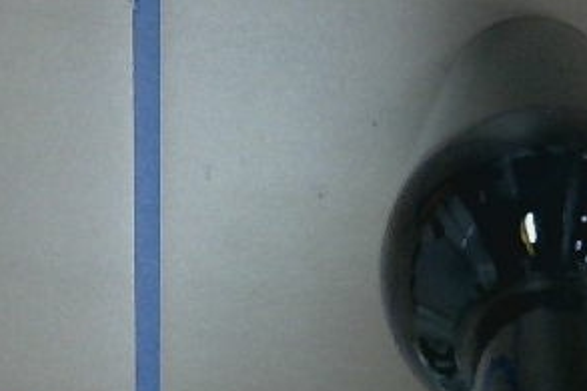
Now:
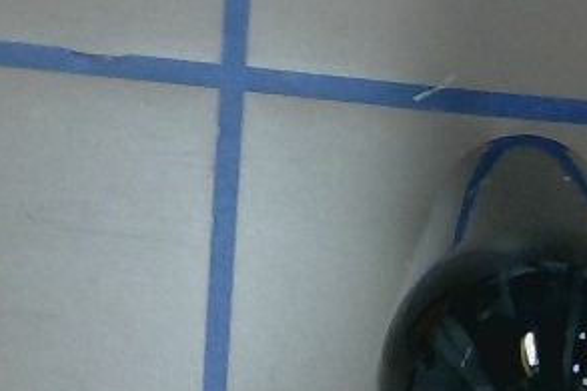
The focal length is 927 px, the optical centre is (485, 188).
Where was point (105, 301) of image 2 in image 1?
[22, 89]
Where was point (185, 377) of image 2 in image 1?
[115, 175]
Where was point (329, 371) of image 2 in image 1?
[271, 169]
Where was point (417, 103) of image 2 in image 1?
out of view
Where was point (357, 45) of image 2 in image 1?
out of view
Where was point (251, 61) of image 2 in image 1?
out of view
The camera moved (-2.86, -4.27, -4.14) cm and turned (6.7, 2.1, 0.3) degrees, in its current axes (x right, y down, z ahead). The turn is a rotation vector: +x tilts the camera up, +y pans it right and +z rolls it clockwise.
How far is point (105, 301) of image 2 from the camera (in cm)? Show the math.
In image 1: (22, 89)
Lens distortion: small
With the camera's turn undone = (22, 89) rotated by (-6.7, -2.1, -0.3) degrees = (-19, 199)
Parallax in x = -19 - 105 = -124 px
Pixels from centre = -19 - 485 = -504 px
Depth = (focal length * move right - pixels from centre * move ahead) / parallax = (927 * (-2.86) - (-504) * (-4.14)) / (-124) = (-2651.22 - 2086.56) / (-124) = -4737.78 / (-124) = 38.2 cm
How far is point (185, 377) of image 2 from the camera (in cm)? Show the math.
In image 1: (115, 175)
Lens distortion: small
With the camera's turn undone = (115, 175) rotated by (-6.7, -2.1, -0.3) degrees = (73, 286)
Parallax in x = 73 - 185 = -112 px
Pixels from centre = 73 - 485 = -412 px
Depth = (focal length * move right - pixels from centre * move ahead) / parallax = (927 * (-2.86) - (-412) * (-4.14)) / (-112) = (-2651.22 - 1705.68) / (-112) = -4356.9 / (-112) = 38.9 cm
